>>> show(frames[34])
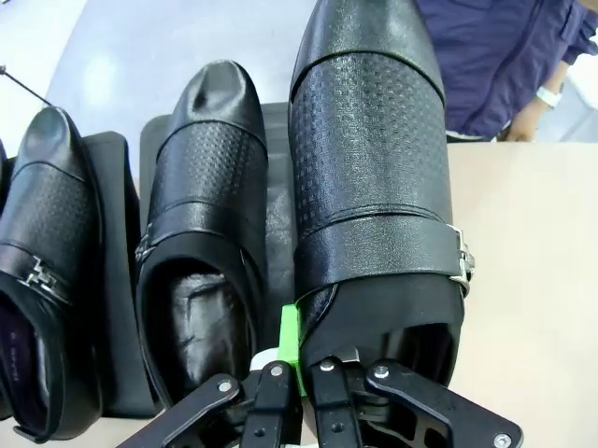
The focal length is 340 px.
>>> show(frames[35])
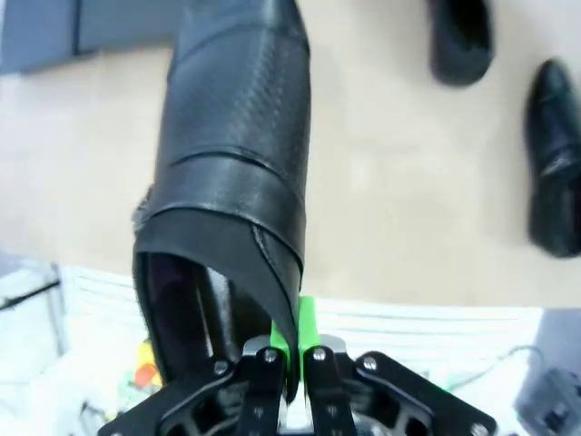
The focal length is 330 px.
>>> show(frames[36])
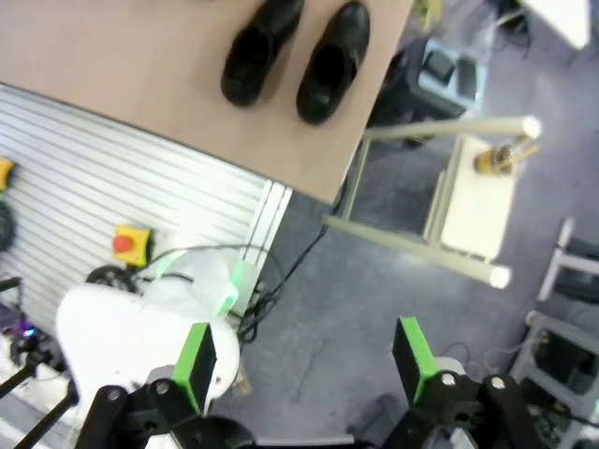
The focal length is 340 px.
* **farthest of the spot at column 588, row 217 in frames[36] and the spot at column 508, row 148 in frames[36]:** The spot at column 588, row 217 in frames[36]
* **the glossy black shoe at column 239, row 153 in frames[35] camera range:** 11.1 cm
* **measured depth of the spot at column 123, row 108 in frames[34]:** 152.5 cm
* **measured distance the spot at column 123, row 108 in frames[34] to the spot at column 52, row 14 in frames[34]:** 116.2 cm
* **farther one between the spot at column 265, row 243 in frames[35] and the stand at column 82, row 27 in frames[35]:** The stand at column 82, row 27 in frames[35]
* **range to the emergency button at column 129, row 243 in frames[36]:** 64.8 cm
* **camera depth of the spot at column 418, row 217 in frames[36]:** 153.2 cm
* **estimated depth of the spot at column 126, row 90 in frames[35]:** 40.8 cm
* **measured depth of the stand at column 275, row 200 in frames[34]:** 26.6 cm
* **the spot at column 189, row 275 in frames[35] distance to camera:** 13.7 cm
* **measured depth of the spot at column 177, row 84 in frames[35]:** 13.4 cm
